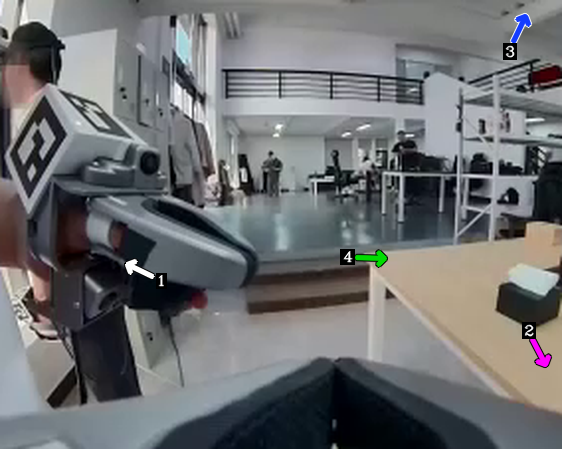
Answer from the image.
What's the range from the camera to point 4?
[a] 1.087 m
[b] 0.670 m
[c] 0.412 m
[a]
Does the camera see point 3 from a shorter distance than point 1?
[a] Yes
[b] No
[b]
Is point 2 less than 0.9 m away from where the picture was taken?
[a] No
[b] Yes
[b]
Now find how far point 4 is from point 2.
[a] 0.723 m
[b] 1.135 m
[a]
